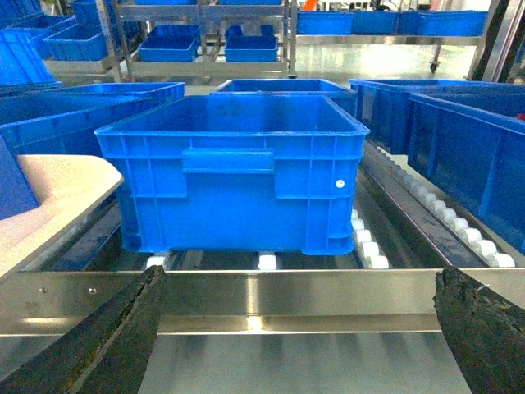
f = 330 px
Along where the gripper points, the separation between its tips and the large blue crate is 276 mm.
Along the tool axis, the beige tray sits beyond the tool tip by 220 mm.
The beige tray lies to the gripper's left.
